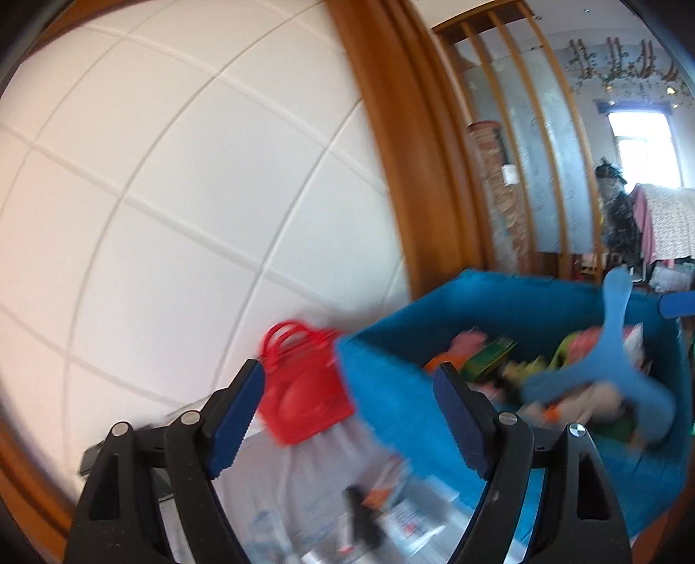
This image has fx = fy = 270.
1. Does the spot at <179, 187> or the spot at <291, 147> sit farther from the camera?
the spot at <291, 147>
2. how much farther is the spot at <525, 265> compared to the spot at <377, 267>
24.6 cm
3. How far back from the lens is the spot at <411, 486>?
41.9 cm
4. What's the distance from my viewpoint to the spot at <348, 93>?
72.2 cm
5. depth from camera for the spot at <433, 475>
32.0 cm
6. Between the spot at <291, 147> and the spot at <179, 187>, what's the distance?
32.2 cm
7. How far off is the spot at <411, 486> from the spot at <525, 265>?
115.7 cm
